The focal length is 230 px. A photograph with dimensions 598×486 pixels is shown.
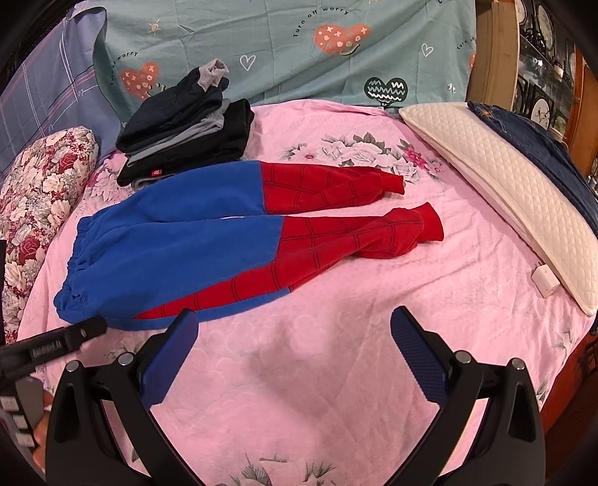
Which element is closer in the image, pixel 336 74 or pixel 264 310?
pixel 264 310

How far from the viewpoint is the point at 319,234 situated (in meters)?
0.294

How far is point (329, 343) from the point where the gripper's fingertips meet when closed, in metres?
0.107

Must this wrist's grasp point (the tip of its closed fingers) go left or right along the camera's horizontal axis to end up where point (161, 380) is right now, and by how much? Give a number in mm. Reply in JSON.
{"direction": "left", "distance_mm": 53}

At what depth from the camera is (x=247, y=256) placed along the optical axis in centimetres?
28.7

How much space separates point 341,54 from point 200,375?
0.735 m

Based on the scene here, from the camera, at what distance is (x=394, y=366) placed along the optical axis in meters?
0.184

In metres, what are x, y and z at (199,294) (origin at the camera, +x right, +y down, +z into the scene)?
(-0.108, 0.055, 0.238)

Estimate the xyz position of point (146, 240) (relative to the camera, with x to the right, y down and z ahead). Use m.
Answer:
(-0.224, -0.007, 0.292)

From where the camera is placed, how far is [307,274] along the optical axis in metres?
0.250

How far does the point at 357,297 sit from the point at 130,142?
45.2cm

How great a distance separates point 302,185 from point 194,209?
176mm

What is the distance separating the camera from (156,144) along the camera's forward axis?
333mm

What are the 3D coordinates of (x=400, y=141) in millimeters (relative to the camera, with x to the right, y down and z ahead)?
(252, -249, 479)

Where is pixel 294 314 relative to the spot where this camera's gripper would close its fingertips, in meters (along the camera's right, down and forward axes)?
(-0.003, 0.037, 0.108)

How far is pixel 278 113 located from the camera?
52.2 centimetres

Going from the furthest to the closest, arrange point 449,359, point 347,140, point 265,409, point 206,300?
1. point 347,140
2. point 206,300
3. point 265,409
4. point 449,359

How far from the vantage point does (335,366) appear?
0.633 ft

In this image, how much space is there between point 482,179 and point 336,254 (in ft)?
1.252

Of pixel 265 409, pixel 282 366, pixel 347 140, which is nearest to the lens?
pixel 265 409

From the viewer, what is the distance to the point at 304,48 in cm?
43.9

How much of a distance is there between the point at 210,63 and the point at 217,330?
1.431ft

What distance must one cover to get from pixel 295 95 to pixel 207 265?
0.530 meters

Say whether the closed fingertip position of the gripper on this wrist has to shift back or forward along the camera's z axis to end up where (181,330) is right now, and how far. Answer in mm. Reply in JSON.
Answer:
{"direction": "back", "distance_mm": 41}

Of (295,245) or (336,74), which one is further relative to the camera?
(336,74)

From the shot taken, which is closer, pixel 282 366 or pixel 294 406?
pixel 294 406

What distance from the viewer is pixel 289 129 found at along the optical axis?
1.643ft
